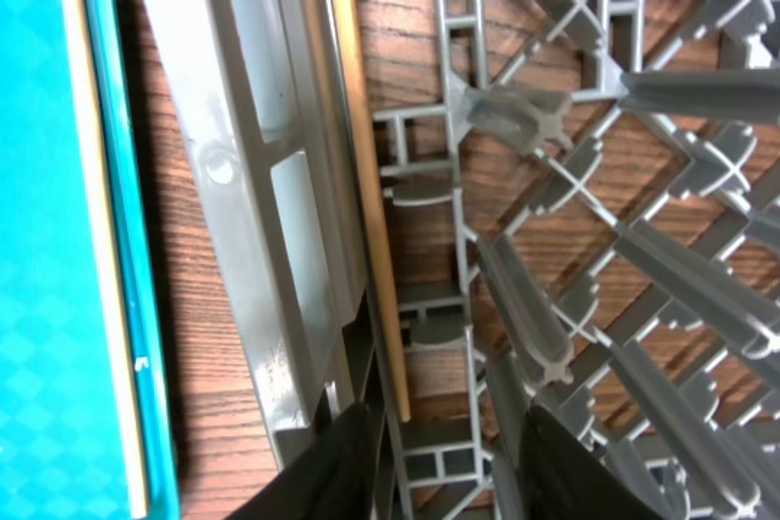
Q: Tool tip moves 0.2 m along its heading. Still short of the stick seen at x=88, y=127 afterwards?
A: no
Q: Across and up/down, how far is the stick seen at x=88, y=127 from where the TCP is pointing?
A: 0.122 m to the left and 0.046 m up
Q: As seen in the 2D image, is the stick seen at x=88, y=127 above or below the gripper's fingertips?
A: above
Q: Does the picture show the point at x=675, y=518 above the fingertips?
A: no
